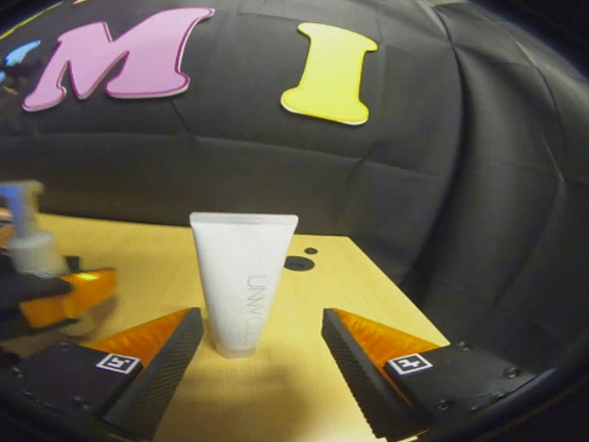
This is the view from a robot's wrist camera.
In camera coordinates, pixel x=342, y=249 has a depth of 19 inches.
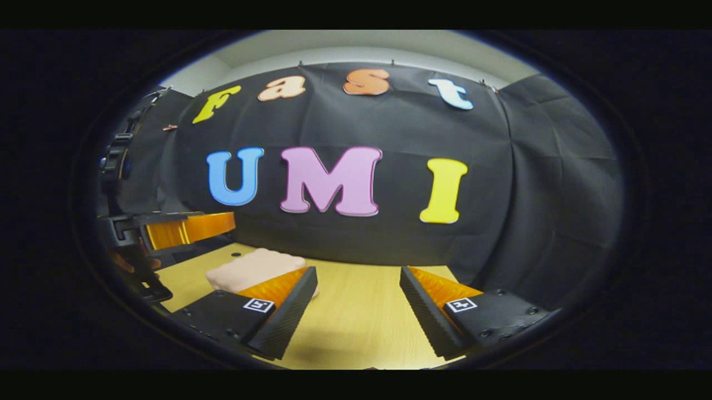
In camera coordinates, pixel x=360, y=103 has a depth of 20 inches.
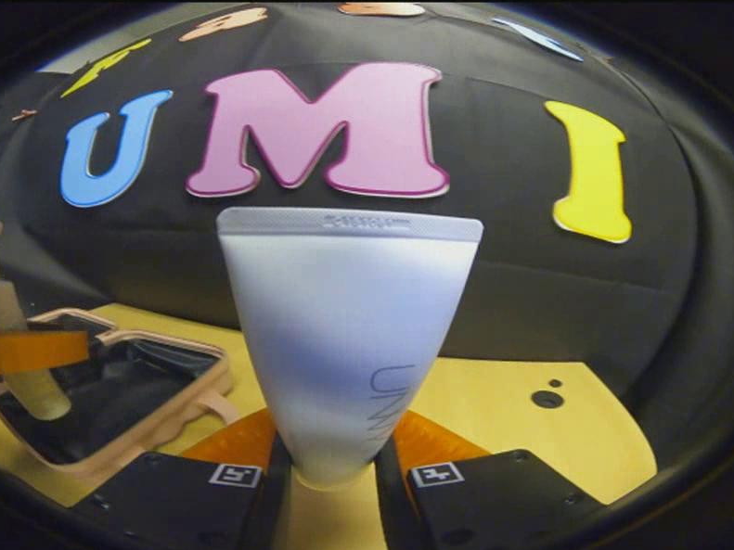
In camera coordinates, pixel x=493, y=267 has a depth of 15 inches.
